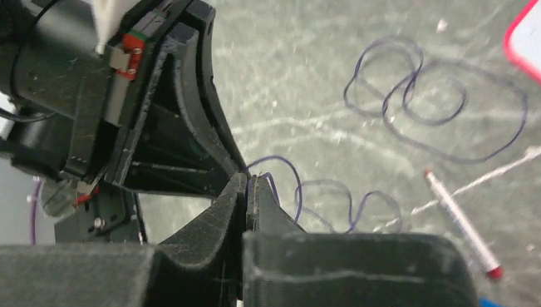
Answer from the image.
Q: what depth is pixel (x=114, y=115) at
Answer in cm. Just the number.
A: 16.3
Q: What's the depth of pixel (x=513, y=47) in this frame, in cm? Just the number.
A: 35.9
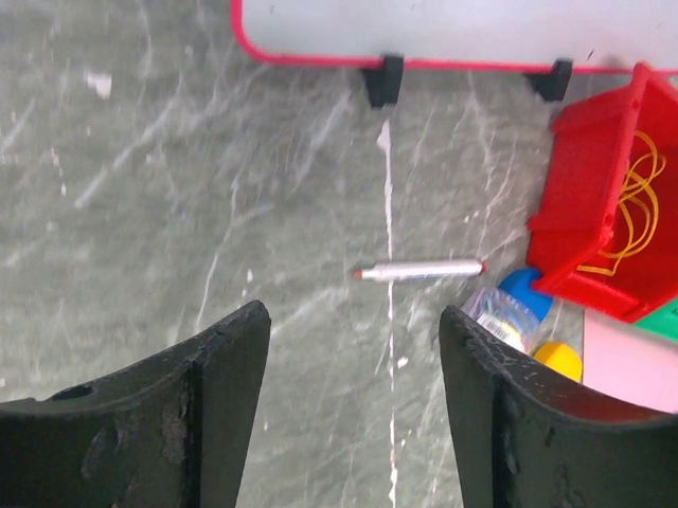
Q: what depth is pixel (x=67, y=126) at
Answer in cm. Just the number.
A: 25.7
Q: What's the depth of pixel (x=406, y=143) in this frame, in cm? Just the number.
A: 33.5
